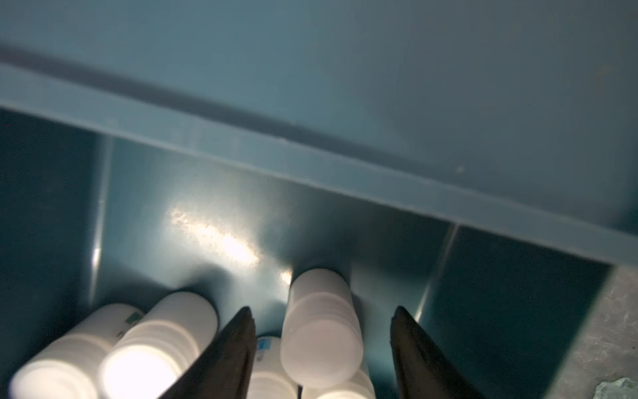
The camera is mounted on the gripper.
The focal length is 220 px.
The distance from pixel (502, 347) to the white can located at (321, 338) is seven centimetres.
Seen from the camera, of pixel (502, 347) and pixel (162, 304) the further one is pixel (162, 304).
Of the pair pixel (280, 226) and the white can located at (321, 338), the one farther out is pixel (280, 226).
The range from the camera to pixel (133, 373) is nine centimetres.
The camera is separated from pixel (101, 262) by eleven centimetres.
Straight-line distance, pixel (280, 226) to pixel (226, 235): three centimetres.
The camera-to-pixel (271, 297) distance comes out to twelve centimetres.
